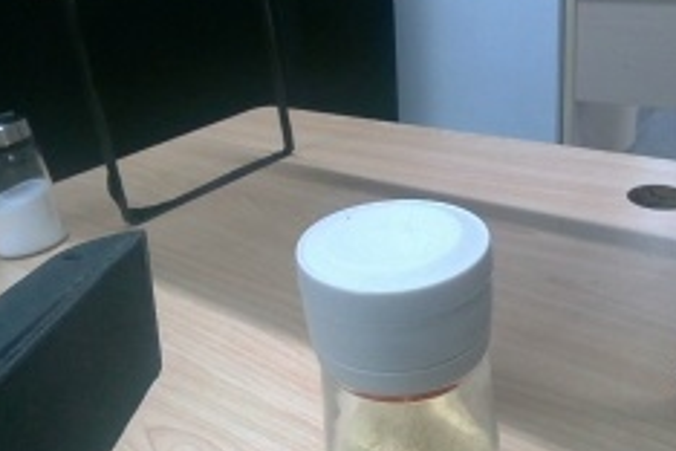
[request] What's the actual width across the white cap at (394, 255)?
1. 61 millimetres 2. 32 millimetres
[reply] 1
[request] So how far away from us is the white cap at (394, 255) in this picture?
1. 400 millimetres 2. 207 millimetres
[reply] 2
